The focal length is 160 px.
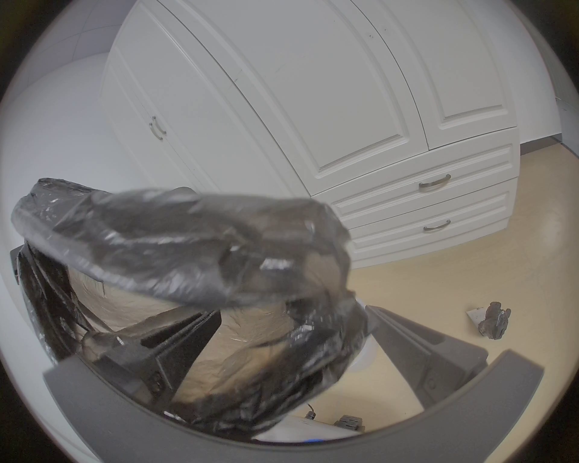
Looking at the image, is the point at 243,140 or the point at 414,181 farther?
the point at 243,140

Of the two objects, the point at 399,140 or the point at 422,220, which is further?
the point at 422,220

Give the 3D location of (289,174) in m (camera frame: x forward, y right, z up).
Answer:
(0.499, 0.003, 0.187)

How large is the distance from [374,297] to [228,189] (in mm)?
755

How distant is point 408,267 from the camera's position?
0.562 metres

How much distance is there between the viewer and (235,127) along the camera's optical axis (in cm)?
43.0

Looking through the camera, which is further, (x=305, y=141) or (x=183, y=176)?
(x=183, y=176)

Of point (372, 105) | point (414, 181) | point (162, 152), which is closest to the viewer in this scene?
point (372, 105)

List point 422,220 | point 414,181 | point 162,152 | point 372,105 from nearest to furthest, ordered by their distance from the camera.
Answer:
point 372,105 → point 414,181 → point 422,220 → point 162,152

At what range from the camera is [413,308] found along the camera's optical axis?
0.436 meters

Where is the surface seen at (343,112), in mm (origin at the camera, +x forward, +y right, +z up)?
(334, 141, 309)

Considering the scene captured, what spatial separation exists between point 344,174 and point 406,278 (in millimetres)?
493

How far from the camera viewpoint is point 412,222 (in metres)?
0.471

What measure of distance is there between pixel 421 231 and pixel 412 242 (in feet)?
0.206

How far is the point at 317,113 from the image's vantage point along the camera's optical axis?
353 millimetres

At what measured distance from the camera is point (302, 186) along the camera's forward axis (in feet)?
1.692

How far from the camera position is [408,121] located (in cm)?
29.1

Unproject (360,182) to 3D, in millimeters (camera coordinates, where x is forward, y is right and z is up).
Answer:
(446, 221, 151)

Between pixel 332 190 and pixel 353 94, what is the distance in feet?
0.944

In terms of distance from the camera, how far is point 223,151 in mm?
498

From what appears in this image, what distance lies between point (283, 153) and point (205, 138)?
305 mm

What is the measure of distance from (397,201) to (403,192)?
37 millimetres

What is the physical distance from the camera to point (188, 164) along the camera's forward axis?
0.572 m
